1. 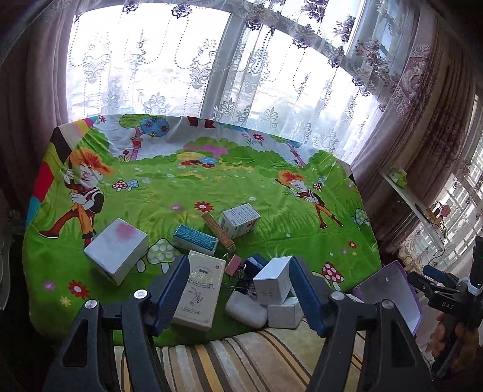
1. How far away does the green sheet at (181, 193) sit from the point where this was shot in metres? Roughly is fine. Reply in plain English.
The camera is 0.40 metres from the green sheet at (181, 193).
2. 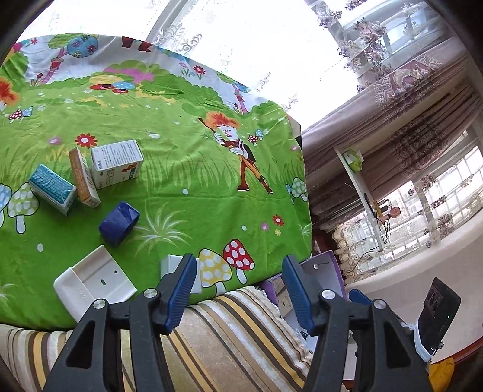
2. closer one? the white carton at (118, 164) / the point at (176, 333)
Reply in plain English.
The point at (176, 333) is nearer.
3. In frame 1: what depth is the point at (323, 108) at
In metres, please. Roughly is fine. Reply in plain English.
It's 0.74 metres away.
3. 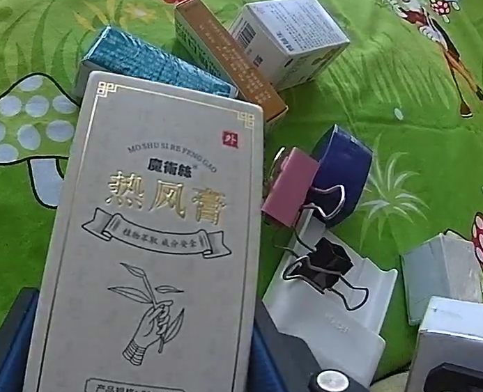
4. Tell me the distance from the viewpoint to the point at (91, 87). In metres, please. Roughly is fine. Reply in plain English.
The point at (91, 87) sits about 0.11 metres away.
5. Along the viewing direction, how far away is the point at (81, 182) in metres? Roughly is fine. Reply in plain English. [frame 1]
0.29 metres or so.
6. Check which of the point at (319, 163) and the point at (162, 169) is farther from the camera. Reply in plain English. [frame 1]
I'd go with the point at (319, 163).
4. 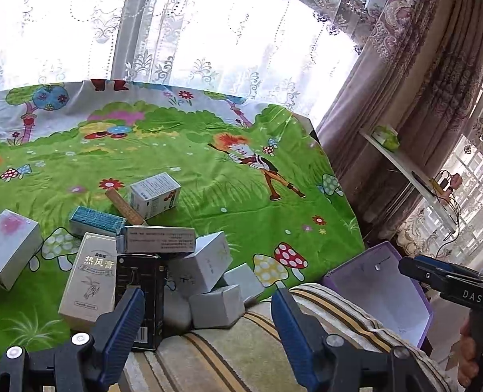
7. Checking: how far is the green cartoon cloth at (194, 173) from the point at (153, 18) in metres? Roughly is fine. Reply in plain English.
Approximately 0.52 metres.
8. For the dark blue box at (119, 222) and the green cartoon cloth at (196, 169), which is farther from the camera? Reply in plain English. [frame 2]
The green cartoon cloth, by depth.
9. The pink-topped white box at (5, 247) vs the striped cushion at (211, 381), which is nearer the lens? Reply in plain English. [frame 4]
That would be the striped cushion.
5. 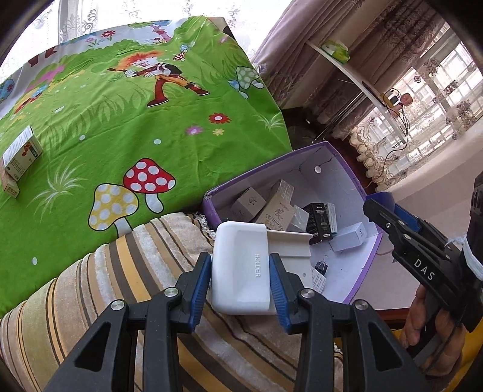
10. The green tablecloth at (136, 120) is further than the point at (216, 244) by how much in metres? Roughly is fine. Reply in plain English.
About 0.11 metres further away.
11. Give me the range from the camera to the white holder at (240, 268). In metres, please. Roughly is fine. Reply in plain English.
About 0.11 metres from the camera.
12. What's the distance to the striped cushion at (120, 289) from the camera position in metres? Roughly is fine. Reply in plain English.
Around 0.10 metres.
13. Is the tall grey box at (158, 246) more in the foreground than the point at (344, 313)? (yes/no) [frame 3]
Yes
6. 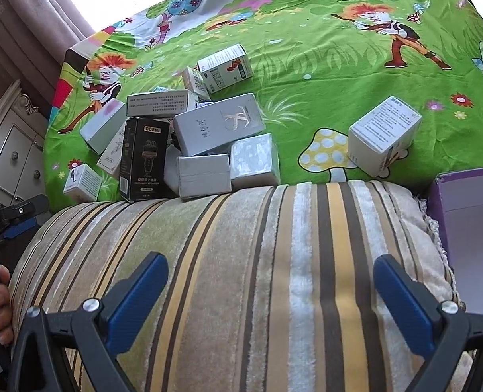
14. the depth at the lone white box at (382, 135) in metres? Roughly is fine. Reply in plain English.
About 0.18 metres.
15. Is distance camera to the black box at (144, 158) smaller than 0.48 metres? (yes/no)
Yes
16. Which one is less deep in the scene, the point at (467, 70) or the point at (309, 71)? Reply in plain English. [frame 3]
The point at (309, 71) is nearer.
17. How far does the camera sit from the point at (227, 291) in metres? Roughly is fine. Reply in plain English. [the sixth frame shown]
The point at (227, 291) sits about 0.11 metres away.
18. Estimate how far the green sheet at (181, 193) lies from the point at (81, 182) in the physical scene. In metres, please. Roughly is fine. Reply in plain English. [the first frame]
My estimate is 0.23 metres.
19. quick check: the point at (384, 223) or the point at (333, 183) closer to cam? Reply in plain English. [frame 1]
The point at (333, 183) is the nearer one.
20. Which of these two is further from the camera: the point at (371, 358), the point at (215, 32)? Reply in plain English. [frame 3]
Farther: the point at (215, 32)
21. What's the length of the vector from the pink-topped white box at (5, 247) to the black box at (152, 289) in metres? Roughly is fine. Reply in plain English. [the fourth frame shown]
Around 0.18 metres.
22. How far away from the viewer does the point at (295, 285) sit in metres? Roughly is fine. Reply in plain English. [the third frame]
0.18 metres or so.
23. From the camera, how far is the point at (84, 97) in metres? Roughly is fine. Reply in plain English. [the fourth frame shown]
0.50 metres or so.
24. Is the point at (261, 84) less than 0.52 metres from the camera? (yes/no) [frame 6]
Yes
